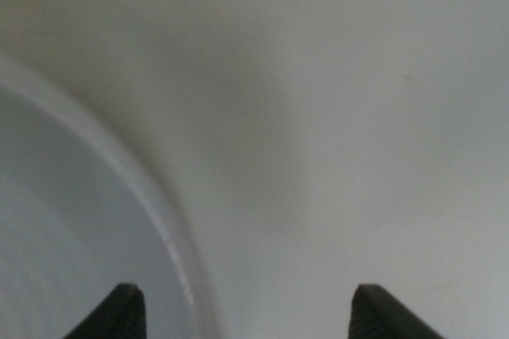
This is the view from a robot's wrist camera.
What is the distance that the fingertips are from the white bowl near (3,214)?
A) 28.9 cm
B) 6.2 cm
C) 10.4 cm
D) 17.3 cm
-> B
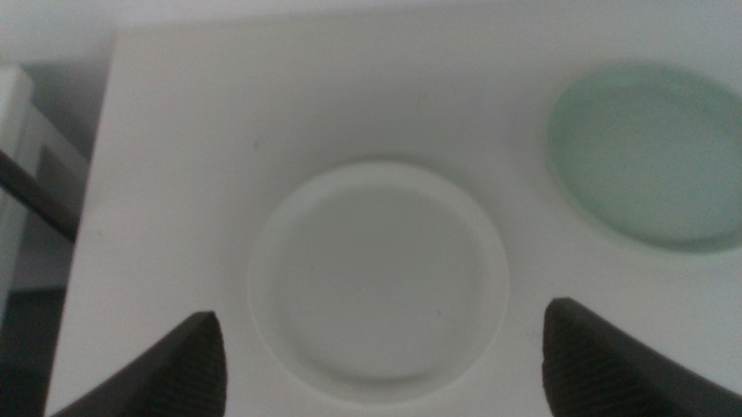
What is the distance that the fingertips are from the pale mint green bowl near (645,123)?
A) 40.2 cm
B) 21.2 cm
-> A
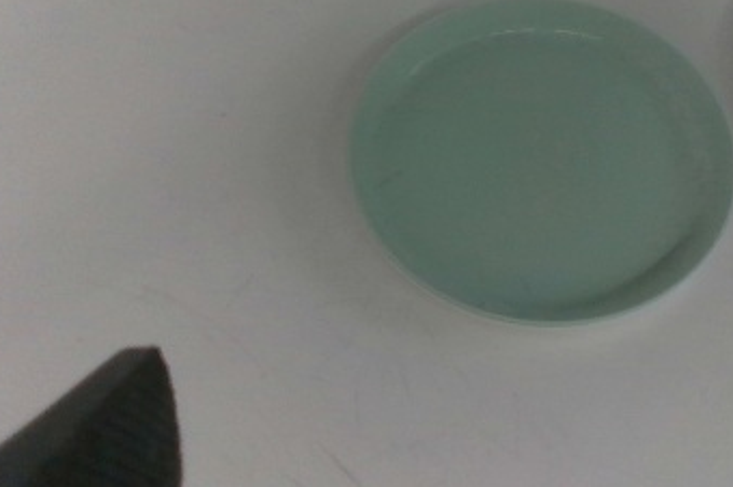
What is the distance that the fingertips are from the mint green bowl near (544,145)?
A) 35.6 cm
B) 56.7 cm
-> A
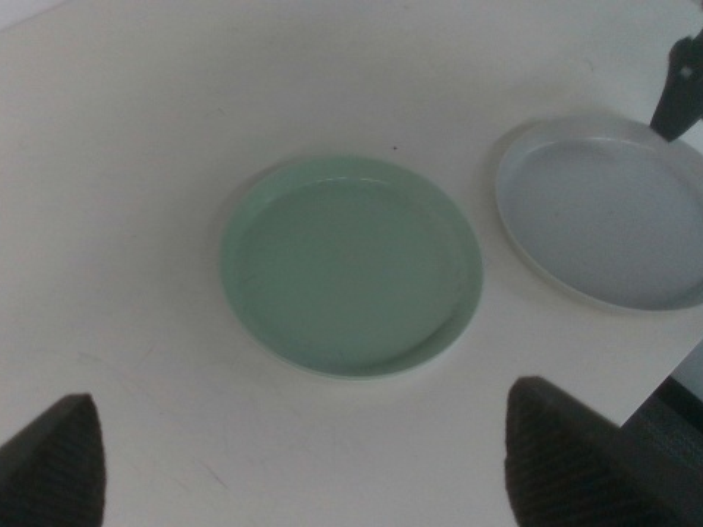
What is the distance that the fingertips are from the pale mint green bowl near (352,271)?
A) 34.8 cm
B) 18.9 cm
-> A
